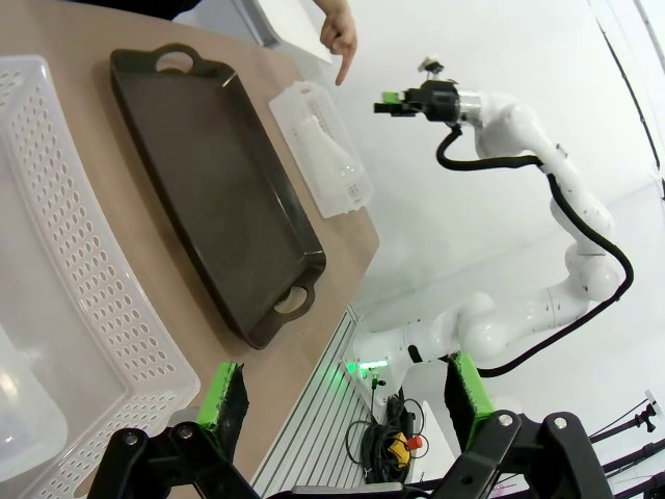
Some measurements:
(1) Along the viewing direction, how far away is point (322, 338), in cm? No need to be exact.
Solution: approx. 62 centimeters
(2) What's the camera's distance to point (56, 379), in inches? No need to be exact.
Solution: approx. 9 inches
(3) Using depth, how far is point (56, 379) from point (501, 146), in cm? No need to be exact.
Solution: approx. 79 centimeters
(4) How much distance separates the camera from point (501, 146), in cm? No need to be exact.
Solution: approx. 69 centimeters
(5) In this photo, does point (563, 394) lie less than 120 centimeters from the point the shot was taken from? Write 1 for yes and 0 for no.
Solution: 0
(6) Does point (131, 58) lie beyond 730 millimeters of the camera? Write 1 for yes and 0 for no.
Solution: 0
